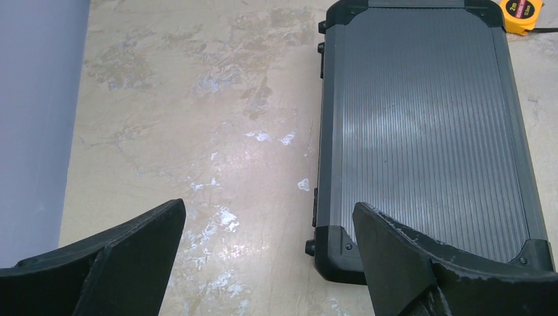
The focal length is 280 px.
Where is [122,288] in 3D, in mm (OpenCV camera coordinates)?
(-51, 41, 89)

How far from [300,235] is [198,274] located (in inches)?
5.39

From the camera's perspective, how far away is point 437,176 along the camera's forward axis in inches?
10.77

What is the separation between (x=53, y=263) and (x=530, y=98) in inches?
21.02

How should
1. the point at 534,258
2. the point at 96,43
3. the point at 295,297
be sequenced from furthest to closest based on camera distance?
the point at 96,43
the point at 295,297
the point at 534,258

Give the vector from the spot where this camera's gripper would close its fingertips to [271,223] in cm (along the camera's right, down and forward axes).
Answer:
(-0.7, 5.9, 21.9)

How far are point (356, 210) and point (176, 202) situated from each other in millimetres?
89

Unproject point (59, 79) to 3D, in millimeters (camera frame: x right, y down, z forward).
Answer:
(-354, -125, 445)

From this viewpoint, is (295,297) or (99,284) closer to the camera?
(99,284)

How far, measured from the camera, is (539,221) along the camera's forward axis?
0.255 meters

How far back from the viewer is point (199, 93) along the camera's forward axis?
43.8 centimetres

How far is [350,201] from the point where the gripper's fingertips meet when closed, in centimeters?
14.4

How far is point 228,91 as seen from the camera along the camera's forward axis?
435 mm

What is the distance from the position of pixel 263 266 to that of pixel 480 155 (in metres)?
0.269

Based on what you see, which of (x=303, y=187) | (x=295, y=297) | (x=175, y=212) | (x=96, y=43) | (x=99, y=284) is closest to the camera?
(x=99, y=284)

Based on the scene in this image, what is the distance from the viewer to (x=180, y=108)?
0.432 meters

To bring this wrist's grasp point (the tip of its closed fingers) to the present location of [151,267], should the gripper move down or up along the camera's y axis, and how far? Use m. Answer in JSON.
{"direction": "down", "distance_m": 0.017}

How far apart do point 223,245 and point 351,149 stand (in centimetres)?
20.3

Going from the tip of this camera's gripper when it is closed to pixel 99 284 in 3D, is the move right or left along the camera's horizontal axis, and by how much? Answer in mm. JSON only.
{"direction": "left", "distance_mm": 43}

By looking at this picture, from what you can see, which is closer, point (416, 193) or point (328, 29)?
point (416, 193)

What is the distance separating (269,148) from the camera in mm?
401

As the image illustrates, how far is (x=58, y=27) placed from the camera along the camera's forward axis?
46.3cm

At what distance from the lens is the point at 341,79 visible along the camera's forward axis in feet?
1.033

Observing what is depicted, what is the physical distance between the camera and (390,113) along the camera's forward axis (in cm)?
29.8

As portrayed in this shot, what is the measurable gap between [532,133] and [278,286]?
0.394 meters

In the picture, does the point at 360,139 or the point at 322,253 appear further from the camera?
the point at 360,139

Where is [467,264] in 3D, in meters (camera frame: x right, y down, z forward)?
(0.046, 0.026, 0.070)
